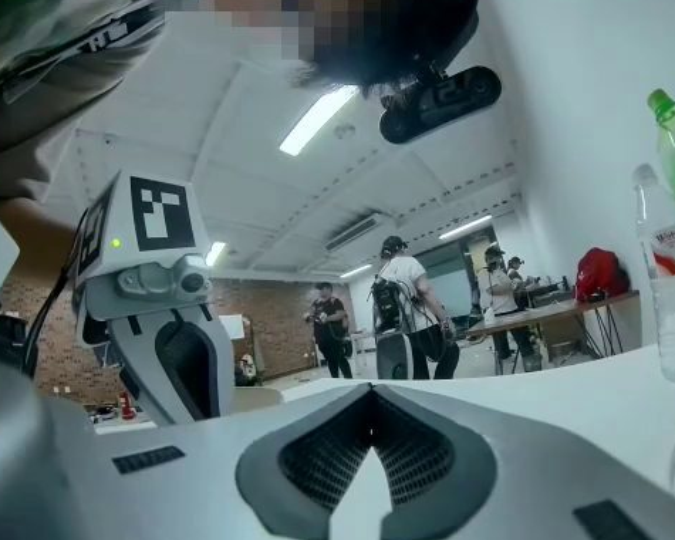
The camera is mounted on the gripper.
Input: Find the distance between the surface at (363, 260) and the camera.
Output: 16.2 ft.
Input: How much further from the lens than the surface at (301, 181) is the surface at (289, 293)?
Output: 7.5 ft.
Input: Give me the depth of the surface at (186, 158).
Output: 6.9 ft.
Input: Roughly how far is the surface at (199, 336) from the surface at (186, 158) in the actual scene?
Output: 9.3 ft.
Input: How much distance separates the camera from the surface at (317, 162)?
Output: 8.5 ft.
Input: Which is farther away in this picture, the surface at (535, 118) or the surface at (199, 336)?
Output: The surface at (535, 118).
